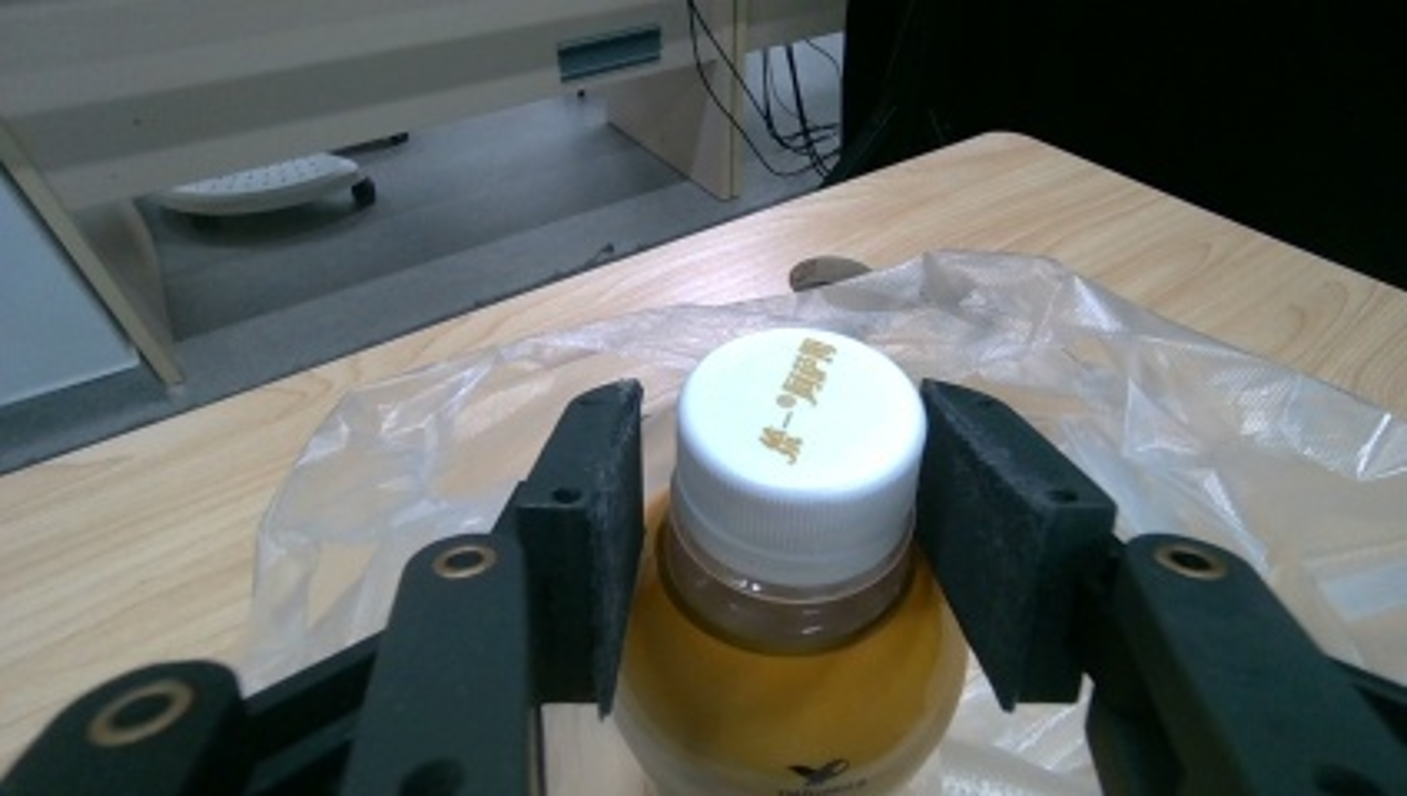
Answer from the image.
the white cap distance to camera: 0.072m
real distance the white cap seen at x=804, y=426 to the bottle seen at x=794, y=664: 0.027m
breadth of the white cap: 0.025m
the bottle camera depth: 0.079m
